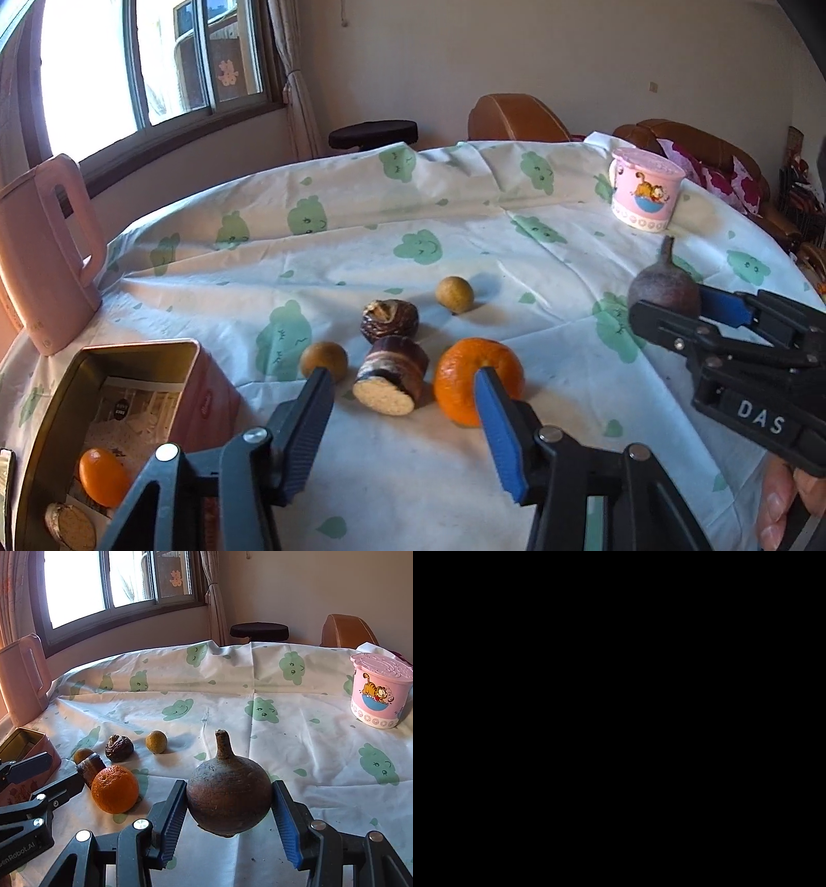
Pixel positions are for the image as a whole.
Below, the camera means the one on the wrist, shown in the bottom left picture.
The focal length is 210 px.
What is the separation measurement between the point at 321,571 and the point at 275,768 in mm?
2384

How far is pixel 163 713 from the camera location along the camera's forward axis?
307 millimetres

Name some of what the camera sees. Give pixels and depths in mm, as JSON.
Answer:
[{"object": "brown stemmed fruit", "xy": [228, 798], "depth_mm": 91}, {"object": "worktop", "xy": [325, 755], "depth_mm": 189}]

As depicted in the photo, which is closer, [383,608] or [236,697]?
[236,697]

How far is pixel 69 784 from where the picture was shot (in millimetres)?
133

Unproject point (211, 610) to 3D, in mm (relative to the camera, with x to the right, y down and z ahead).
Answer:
(33, -1222, 2080)

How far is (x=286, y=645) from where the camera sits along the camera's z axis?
0.342 metres

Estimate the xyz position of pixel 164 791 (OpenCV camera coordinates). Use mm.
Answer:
(-41, 68, 183)

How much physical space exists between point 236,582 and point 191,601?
654 millimetres

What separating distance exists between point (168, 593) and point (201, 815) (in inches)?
85.66

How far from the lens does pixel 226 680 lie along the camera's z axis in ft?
1.102

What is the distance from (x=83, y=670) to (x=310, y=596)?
89.31 inches

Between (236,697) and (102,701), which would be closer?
(236,697)

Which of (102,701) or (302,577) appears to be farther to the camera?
(302,577)

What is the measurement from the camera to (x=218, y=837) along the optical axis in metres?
0.135

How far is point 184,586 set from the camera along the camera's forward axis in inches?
76.22

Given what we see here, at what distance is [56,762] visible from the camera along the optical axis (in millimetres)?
229

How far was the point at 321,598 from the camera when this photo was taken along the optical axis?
166.9 cm
